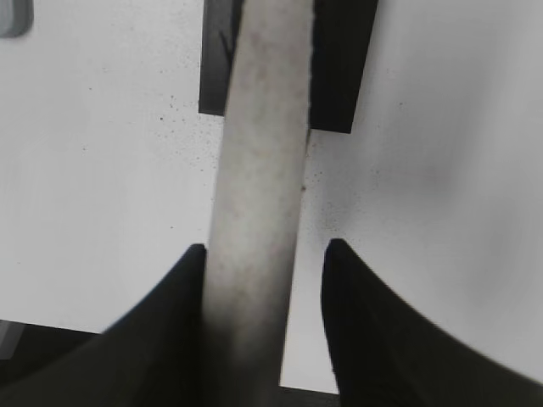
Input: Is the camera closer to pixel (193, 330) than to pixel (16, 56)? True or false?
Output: true
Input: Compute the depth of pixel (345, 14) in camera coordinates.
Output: 19.1 cm
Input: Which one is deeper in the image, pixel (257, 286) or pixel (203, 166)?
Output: pixel (203, 166)
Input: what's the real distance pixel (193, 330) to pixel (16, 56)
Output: 18.8 cm
